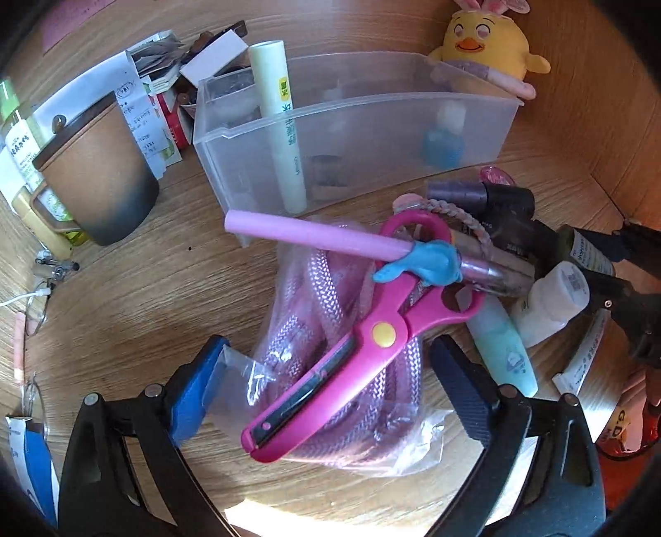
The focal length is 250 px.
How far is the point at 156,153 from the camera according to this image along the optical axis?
201mm

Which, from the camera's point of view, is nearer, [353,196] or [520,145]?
[353,196]

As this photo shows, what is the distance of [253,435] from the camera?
6.5cm

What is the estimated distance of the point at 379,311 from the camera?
8.9 cm

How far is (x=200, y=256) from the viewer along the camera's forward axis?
152mm

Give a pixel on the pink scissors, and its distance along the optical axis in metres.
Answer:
(355, 343), 0.085 metres

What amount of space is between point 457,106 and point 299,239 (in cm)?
14.1

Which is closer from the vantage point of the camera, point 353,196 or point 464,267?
point 464,267

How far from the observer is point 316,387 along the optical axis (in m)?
0.077

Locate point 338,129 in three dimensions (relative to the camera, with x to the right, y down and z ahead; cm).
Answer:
(0.4, -7.1, 11.8)

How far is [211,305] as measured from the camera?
13.2 cm

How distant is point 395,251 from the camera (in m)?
0.094

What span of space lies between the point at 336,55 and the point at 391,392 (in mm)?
289

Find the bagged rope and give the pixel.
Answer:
(331,331)

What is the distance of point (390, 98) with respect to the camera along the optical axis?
11.0 centimetres

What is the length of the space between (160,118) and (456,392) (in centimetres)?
30.5

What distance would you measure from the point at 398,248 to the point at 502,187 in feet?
0.389

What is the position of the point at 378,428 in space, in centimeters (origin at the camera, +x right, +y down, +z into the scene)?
(1.7, 5.8, 7.7)

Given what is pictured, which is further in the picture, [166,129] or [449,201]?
[166,129]
